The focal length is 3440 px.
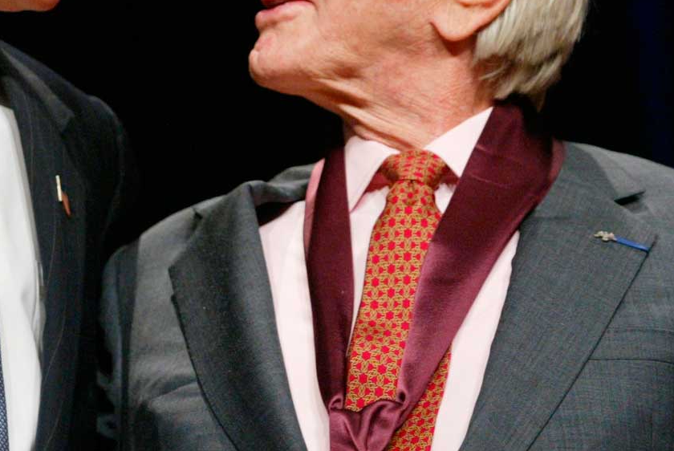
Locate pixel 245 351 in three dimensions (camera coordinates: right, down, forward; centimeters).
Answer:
(-13, 18, 488)

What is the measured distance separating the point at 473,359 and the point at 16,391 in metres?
0.65

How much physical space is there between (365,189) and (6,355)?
31.6 inches

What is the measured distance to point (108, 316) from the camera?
531 centimetres

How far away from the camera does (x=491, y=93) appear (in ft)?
18.2

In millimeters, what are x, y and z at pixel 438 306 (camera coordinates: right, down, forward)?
(144, 114, 4875)

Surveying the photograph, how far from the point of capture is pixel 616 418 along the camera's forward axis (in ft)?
15.2

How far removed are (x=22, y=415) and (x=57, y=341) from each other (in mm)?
159

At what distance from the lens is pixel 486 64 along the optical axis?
550cm

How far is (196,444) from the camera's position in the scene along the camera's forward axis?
4788mm

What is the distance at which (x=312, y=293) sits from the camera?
16.5 feet

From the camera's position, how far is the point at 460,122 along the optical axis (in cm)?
547

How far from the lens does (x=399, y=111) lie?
543cm

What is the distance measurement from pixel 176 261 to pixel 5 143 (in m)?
0.35

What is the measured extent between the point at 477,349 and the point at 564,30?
902 mm

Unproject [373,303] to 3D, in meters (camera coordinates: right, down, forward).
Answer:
(0.05, 0.11, 5.00)

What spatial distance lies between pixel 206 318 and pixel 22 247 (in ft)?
0.98

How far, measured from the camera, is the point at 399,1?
5385 mm
